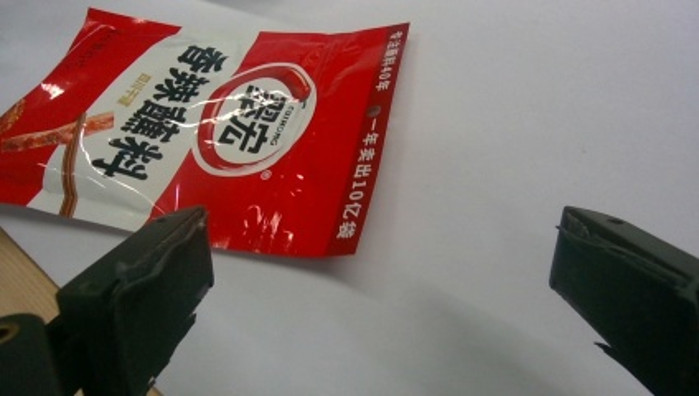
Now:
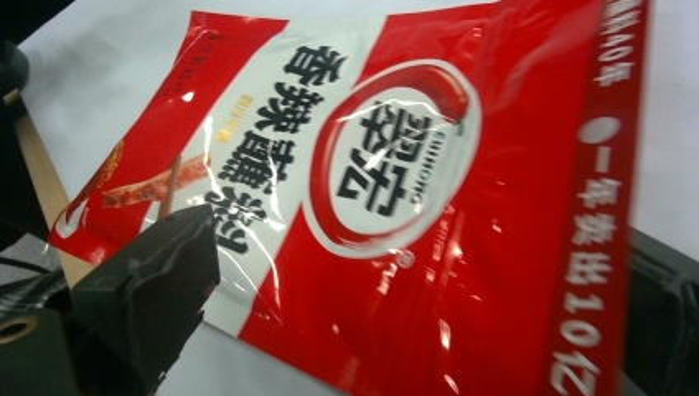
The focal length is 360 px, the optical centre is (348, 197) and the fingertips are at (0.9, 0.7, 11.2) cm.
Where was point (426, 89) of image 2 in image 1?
[284, 81]
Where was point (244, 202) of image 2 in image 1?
[144, 147]
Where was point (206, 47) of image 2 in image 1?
[106, 37]
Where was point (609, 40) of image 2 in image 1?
[383, 69]
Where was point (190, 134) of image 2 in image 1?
[94, 98]
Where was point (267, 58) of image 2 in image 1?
[163, 51]
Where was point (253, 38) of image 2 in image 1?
[149, 36]
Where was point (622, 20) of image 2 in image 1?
[389, 60]
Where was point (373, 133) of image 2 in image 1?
[247, 105]
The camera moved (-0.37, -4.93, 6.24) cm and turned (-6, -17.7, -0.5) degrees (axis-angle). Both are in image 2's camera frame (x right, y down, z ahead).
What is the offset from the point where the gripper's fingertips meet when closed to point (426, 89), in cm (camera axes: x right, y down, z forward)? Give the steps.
Same point in image 1: (284, 81)
Lens distortion: small
With the camera's turn undone = (284, 81) rotated by (6, 17.7, 0.5) degrees = (397, 38)
Parallax in y = 38 − 89 = -51 px
Pixels from centre = 38 − 197 = -159 px
Depth = (focal length × move down − pixels from centre × move ahead) ÷ parallax = (360 × (-4.93) − (-159) × 6.24) ÷ (-51) = (-1774.8 − (-992.16)) ÷ (-51) = -782.64 ÷ (-51) = 15.3 cm
Right of the camera = (x − centre x) × depth ÷ focal length = (426 − 348) × 15.3 ÷ 360 = 3.3 cm
Down from the camera = (y − centre y) × depth ÷ focal length = (89 − 197) × 15.3 ÷ 360 = -4.6 cm
Offset = (right, down, depth) − fingertips = (3.3, -4.6, 15.3) − (0.9, 0.7, 11.2) = (2.4, -5.3, 4.1) cm
If I closed now, would that point be between the fingertips? no
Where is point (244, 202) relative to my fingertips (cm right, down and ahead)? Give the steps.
Same point in image 1: (144, 147)
Lens distortion: small
With the camera's turn undone = (144, 147) rotated by (6, 17.7, 0.5) degrees = (271, 114)
Parallax in y = 114 − 202 = -88 px
Pixels from centre = 114 − 197 = -83 px
Depth = (focal length × move down − pixels from centre × move ahead) ÷ parallax = (360 × (-4.93) − (-83) × 6.24) ÷ (-88) = (-1774.8 − (-517.92)) ÷ (-88) = -1256.88 ÷ (-88) = 14.3 cm
Right of the camera = (x − centre x) × depth ÷ focal length = (244 − 348) × 14.3 ÷ 360 = -4.1 cm
Down from the camera = (y − centre y) × depth ÷ focal length = (202 − 197) × 14.3 ÷ 360 = 0.2 cm
Offset = (right, down, depth) − fingertips = (-4.1, 0.2, 14.3) − (0.9, 0.7, 11.2) = (-5.0, -0.5, 3.1) cm
If I closed now, would that point be between the fingertips? no
